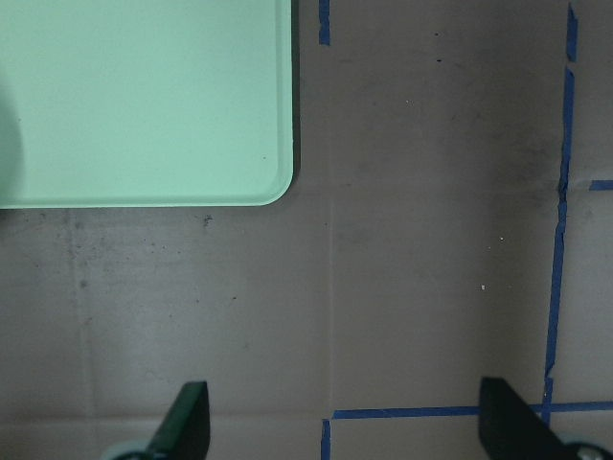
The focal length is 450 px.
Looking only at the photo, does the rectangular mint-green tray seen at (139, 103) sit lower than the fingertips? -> no
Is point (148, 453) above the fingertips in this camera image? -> no
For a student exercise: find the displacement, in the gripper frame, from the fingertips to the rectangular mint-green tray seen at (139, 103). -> 17 centimetres left; 15 centimetres up; 27 centimetres forward
